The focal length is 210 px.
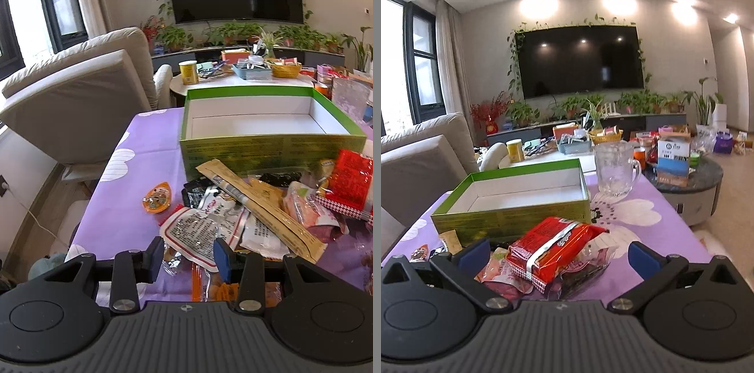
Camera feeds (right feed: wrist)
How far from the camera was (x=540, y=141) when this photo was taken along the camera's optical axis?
1295mm

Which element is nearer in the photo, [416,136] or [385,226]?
[416,136]

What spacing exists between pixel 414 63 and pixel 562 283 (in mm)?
2412

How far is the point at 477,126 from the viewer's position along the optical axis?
2.475 metres

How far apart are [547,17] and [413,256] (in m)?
2.873

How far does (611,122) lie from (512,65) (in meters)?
1.439

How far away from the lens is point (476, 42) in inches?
82.62

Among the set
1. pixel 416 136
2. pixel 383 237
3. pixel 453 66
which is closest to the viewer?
pixel 416 136

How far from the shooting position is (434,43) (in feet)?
5.782

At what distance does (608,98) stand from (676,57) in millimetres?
1279

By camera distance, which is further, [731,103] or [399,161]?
[731,103]

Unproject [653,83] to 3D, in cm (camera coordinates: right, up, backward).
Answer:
(118.4, 141.0, -251.0)

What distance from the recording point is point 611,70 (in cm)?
239.7

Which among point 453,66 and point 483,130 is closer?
point 453,66

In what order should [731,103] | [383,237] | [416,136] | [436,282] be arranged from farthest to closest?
[731,103], [383,237], [416,136], [436,282]

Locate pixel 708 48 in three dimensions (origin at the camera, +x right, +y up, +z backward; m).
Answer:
(2.265, 2.216, -2.291)

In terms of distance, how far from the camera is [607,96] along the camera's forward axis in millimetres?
2547

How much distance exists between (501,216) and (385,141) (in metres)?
0.765

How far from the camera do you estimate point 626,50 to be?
2.287 meters

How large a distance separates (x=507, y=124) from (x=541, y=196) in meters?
2.271

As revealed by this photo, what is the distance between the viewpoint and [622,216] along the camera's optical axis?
369mm

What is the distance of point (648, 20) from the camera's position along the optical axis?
6.975ft

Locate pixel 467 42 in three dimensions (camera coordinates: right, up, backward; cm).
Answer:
(-127.5, 188.3, -208.2)
